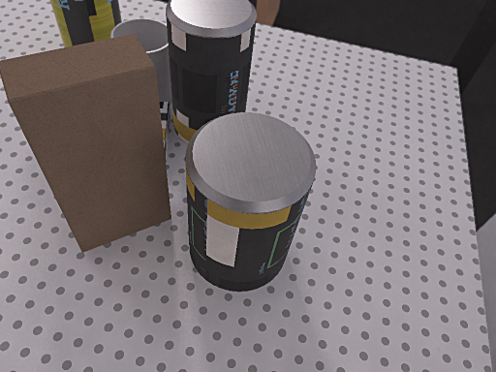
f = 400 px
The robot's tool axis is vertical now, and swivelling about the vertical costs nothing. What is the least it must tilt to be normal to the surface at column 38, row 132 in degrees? 90
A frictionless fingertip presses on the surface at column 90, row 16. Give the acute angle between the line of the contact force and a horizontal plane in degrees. 0
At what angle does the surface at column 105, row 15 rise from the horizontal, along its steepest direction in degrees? 90
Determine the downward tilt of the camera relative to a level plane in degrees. 52
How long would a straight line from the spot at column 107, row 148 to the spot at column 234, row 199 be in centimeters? 8.4
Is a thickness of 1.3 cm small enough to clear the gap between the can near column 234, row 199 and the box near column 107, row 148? Yep
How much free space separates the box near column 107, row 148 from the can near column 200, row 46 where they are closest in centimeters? 5.4
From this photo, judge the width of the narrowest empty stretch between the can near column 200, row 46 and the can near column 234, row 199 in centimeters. 6.2
